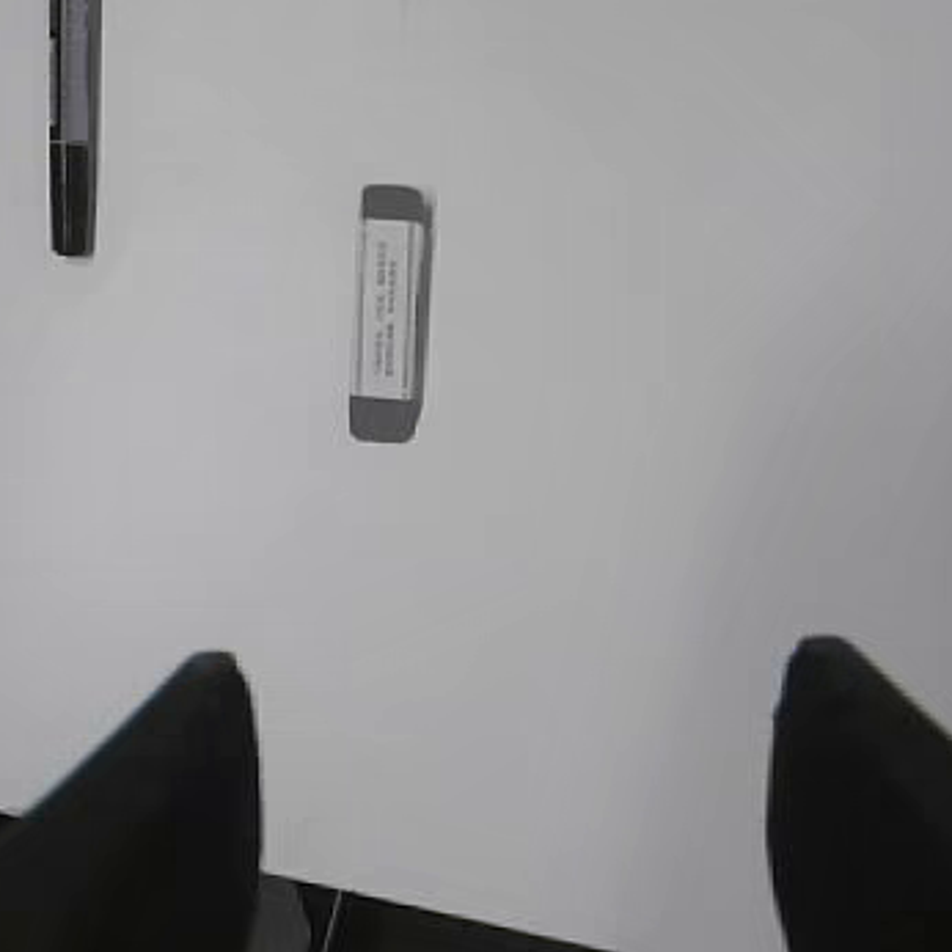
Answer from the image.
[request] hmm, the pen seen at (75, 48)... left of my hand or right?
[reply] left
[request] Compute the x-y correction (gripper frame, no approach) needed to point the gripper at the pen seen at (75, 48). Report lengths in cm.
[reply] 10.6 to the left and 2.8 up
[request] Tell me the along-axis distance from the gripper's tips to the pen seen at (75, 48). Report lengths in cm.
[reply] 25.5
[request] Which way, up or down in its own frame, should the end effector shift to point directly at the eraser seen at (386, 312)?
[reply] down
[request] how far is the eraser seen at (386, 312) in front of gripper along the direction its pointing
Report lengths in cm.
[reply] 22.7
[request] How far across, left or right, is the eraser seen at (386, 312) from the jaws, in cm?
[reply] 3.0 to the left
